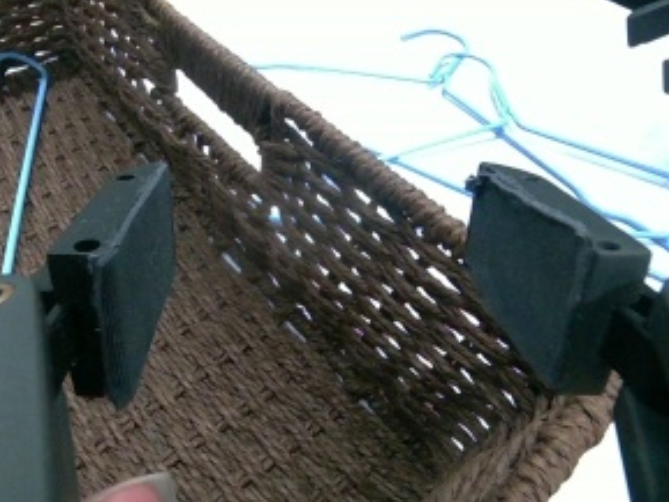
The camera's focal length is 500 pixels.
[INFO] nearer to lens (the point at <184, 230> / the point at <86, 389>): The point at <86, 389>.
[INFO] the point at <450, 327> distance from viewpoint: 6.9 inches.
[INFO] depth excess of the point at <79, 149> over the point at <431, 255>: 5.4 inches.
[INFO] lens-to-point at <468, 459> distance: 7.1 inches.
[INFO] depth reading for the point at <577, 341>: 3.4 inches.
